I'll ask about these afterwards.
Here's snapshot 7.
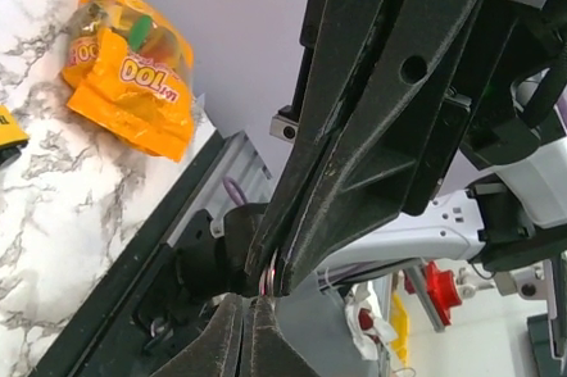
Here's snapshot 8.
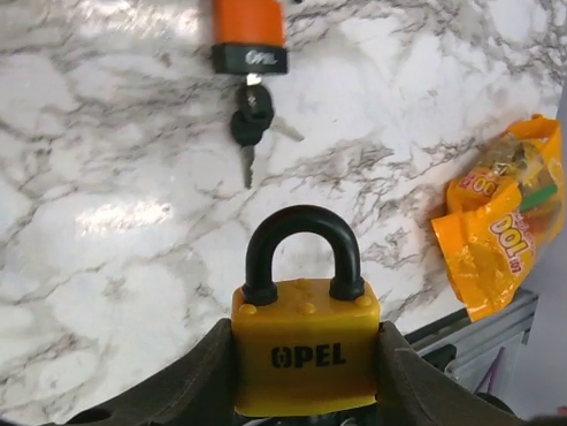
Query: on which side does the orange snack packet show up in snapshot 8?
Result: right
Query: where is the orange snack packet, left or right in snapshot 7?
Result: left
